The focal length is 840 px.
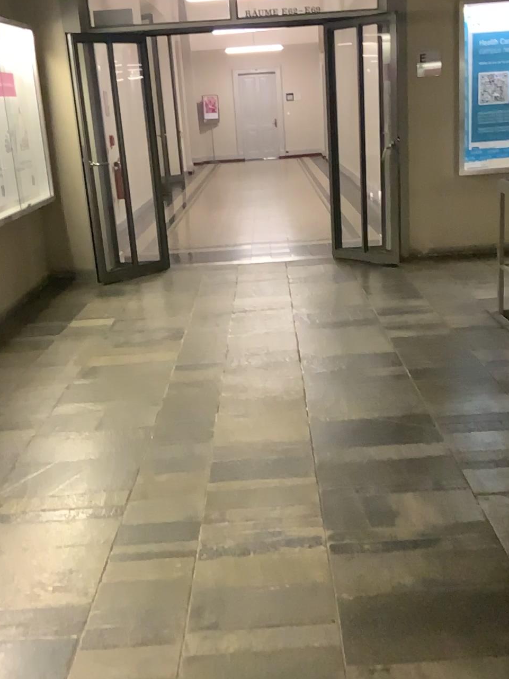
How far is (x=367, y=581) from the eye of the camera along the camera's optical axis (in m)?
2.64

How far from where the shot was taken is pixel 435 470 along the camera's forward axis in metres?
3.41

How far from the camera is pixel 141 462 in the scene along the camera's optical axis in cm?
366

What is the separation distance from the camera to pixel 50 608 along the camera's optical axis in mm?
2612

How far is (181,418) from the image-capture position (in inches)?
162

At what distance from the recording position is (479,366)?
4.60 meters

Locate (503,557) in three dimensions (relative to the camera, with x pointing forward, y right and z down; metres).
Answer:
(2.73, 0.81, 0.71)

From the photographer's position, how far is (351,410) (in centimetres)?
407

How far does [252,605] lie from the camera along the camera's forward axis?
257 centimetres

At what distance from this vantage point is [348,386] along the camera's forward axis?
4397 mm
